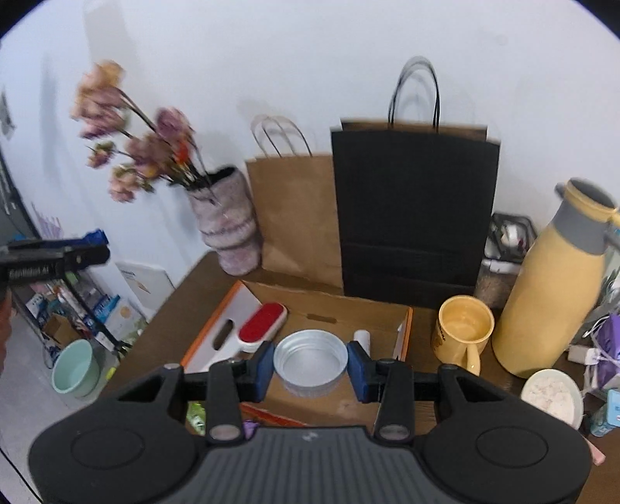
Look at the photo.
Input: How far back from the lens is the open cardboard box near column 329, row 306?
Output: approx. 52.6 cm
Input: Depth of the brown paper bag near column 298, row 217 from the viewer?
Output: approx. 56.5 cm
Input: For this image, determine the depth of the white cap near column 310, row 359.
Output: approx. 14.1 cm
Input: Tell me the distance from the camera to the yellow mug near column 463, row 330.
Output: approx. 44.4 cm
Input: Checking: how far is the red-and-white brush near column 260, row 326 from my camera right now?
Output: approx. 50.5 cm
Input: Can you tell me whether point column 186, row 177 or the black paper bag near column 415, row 209 is closer to the camera?
Output: the black paper bag near column 415, row 209
Input: Camera distance of point column 99, row 310?
Output: approx. 149.2 cm
